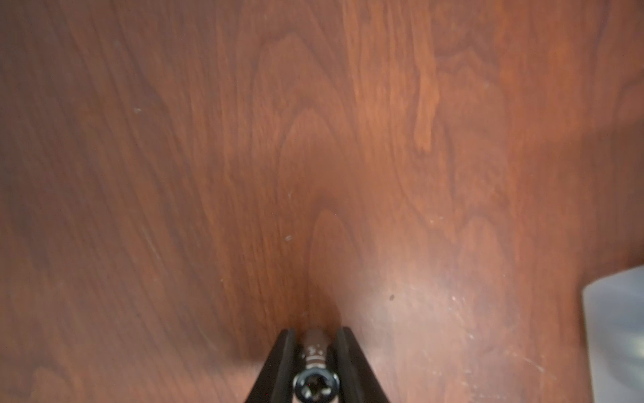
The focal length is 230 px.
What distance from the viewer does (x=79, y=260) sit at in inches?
3.66

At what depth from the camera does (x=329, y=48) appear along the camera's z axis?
3.41 inches

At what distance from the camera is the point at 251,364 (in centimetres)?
10.1

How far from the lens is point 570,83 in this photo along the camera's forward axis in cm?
9.1

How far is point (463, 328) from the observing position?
103 millimetres

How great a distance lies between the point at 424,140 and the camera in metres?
0.092

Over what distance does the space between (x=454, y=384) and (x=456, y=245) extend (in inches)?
2.50

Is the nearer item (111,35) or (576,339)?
(111,35)

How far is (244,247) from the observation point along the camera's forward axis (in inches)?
3.72

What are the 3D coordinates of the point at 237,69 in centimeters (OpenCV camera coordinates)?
(-3.0, -4.9, 8.6)

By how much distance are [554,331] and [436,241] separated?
0.071 m

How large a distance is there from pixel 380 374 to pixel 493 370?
0.178 feet

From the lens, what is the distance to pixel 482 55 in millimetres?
89

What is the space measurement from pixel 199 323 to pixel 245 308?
2.1 centimetres

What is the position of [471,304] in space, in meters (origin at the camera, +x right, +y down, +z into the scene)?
(0.070, 0.041, 0.102)
